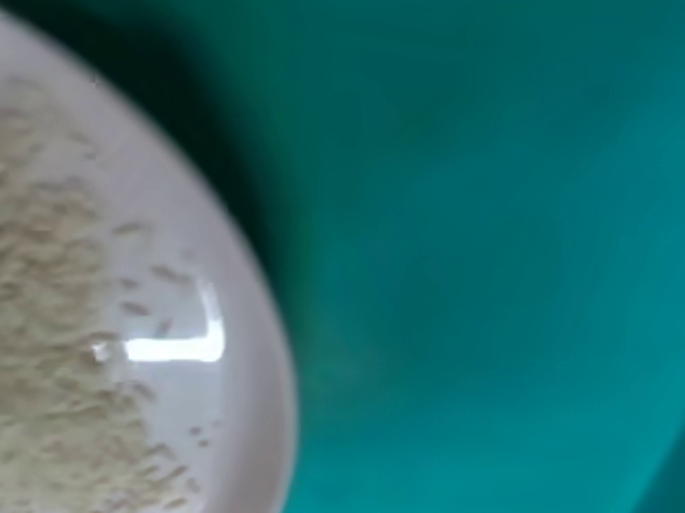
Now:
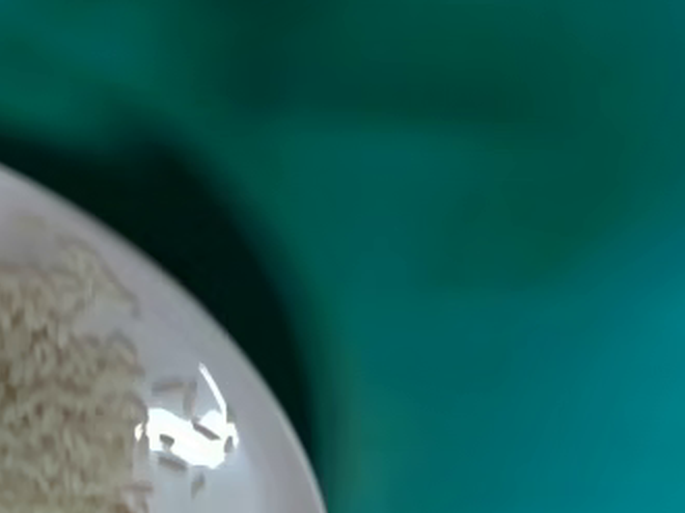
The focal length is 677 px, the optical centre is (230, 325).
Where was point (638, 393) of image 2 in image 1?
[575, 221]
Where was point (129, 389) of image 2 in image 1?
[91, 234]
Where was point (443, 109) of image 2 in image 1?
out of view
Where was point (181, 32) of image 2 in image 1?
out of view
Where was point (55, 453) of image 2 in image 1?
[18, 301]
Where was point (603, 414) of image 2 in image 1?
[542, 243]
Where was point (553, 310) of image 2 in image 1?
[494, 139]
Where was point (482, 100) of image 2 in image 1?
out of view
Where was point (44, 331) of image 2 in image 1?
[2, 176]
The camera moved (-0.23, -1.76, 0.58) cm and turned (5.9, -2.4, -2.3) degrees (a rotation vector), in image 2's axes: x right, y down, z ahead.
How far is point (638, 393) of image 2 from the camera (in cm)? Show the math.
Same point in image 1: (575, 221)
Lens distortion: small
With the camera's turn undone = (575, 221) rotated by (-5.9, 2.4, 2.3) degrees = (611, 305)
Disparity in y = 305 − 393 = -88 px
Pixels from centre = 305 − 325 = -20 px
Depth = (focal length × move down − pixels from centre × move ahead) / disparity = (677 × (-1.76) − (-20) × 0.58) / (-88) = (-1191.52 − (-11.6)) / (-88) = -1179.92 / (-88) = 13.4 cm
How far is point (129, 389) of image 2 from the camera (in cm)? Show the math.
Same point in image 1: (91, 234)
Lens distortion: small
With the camera's turn undone = (91, 234) rotated by (-5.9, 2.4, 2.3) degrees = (124, 300)
Disparity in y = 300 − 389 = -89 px
Pixels from centre = 300 − 325 = -25 px
Depth = (focal length × move down − pixels from centre × move ahead) / disparity = (677 × (-1.76) − (-25) × 0.58) / (-89) = (-1191.52 − (-14.5)) / (-89) = -1177.02 / (-89) = 13.2 cm
